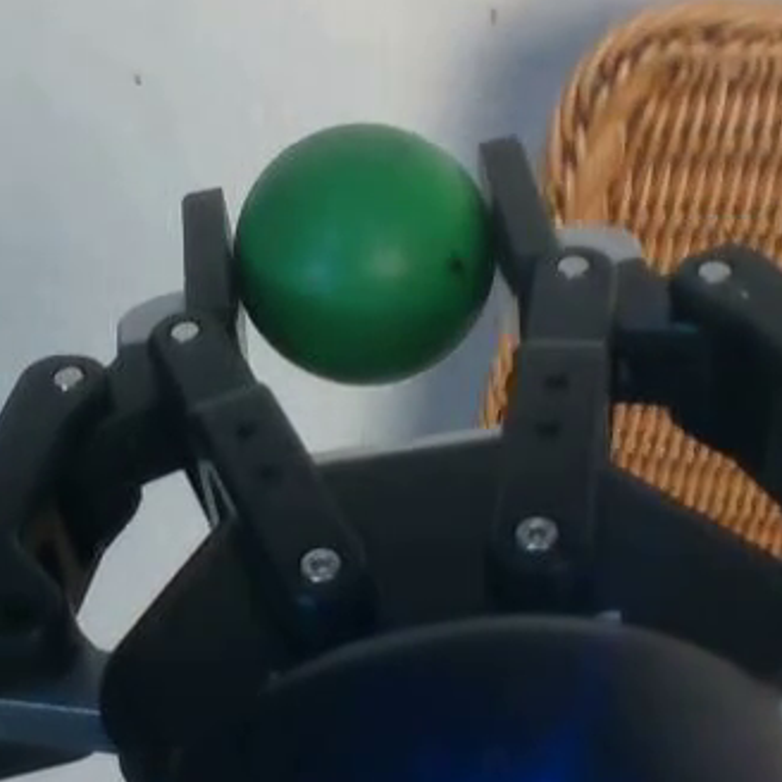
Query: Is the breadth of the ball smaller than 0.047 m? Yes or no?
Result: Yes.
